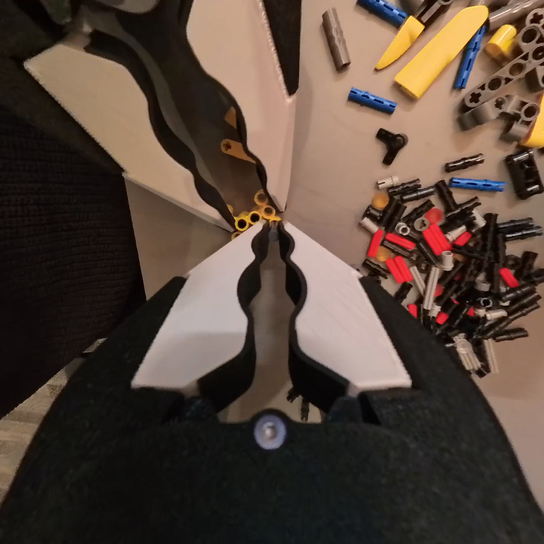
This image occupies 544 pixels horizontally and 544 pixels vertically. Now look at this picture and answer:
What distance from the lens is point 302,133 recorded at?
148 millimetres

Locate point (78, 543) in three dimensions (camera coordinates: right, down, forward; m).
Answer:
(-0.027, 0.038, 0.044)

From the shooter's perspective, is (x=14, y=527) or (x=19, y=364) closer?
(x=14, y=527)

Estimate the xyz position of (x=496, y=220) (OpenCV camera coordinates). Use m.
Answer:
(0.117, -0.028, 0.144)

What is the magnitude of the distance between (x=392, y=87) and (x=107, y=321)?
0.847ft

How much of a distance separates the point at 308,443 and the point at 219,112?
160 millimetres

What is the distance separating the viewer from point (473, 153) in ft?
0.444

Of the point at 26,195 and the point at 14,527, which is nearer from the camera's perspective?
the point at 14,527

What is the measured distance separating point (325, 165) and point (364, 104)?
35mm

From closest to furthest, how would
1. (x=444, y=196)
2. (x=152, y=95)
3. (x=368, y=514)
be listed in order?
(x=368, y=514) < (x=152, y=95) < (x=444, y=196)

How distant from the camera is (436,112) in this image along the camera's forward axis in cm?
13.3

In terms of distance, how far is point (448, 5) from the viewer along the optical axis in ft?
0.373

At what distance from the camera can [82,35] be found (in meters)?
0.081

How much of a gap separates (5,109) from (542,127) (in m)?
0.254

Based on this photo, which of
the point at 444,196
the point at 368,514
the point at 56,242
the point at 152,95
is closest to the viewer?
the point at 368,514

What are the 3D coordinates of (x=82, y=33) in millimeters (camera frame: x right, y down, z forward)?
(-56, -72, 81)

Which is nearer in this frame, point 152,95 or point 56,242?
point 152,95

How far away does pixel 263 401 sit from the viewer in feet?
0.707

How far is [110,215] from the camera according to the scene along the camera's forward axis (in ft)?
0.647

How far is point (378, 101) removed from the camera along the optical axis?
13.2 cm

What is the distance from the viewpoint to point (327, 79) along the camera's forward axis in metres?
0.137

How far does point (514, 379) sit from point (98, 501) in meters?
0.213

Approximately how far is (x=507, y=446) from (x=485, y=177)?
0.132 m
